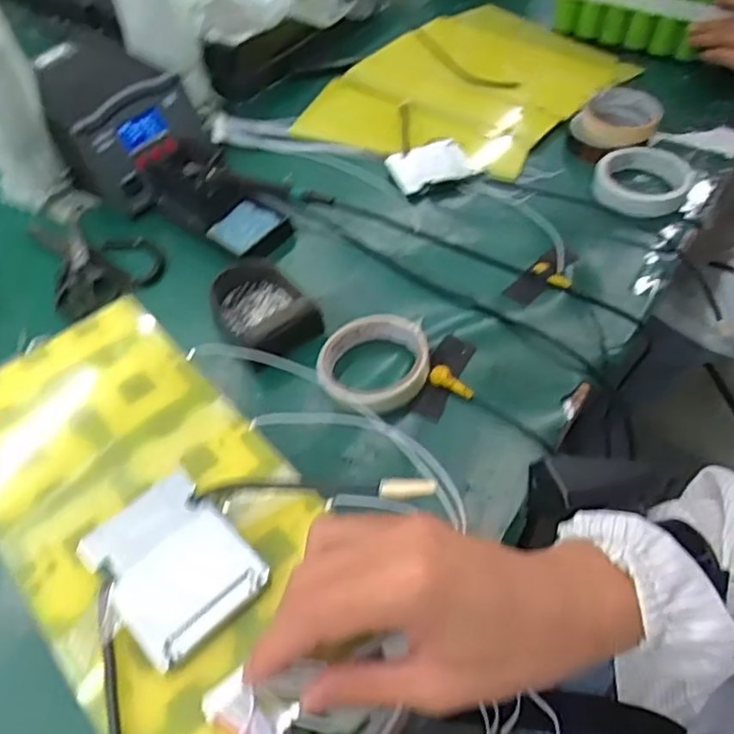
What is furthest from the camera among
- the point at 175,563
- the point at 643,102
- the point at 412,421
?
the point at 643,102

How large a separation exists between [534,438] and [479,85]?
50.9cm

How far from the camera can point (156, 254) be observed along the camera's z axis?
654 millimetres

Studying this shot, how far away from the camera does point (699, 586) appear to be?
28.5cm

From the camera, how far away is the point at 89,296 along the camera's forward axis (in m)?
0.624

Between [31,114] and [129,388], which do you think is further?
[31,114]

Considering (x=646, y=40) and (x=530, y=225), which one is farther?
(x=646, y=40)

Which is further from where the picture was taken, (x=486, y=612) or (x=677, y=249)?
(x=677, y=249)

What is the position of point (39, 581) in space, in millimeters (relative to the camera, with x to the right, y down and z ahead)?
(-161, 106, 323)

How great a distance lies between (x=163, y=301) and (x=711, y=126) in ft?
2.146

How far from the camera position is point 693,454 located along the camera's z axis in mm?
1399

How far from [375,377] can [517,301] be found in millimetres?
147

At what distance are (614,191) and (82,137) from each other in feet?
1.747

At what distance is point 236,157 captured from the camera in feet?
2.446

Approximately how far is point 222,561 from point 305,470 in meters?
0.193

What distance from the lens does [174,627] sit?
0.963 feet

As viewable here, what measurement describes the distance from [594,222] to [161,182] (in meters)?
0.445

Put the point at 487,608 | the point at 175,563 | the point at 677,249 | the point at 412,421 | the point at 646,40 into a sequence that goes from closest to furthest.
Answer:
1. the point at 487,608
2. the point at 175,563
3. the point at 412,421
4. the point at 677,249
5. the point at 646,40

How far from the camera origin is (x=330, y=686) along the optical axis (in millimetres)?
273

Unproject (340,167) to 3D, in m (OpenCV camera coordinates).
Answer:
(-0.030, -0.224, 0.740)

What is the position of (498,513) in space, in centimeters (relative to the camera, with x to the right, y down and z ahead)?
(9.6, 10.7, 47.6)

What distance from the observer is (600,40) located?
2.948ft

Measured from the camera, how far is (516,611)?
0.256 meters
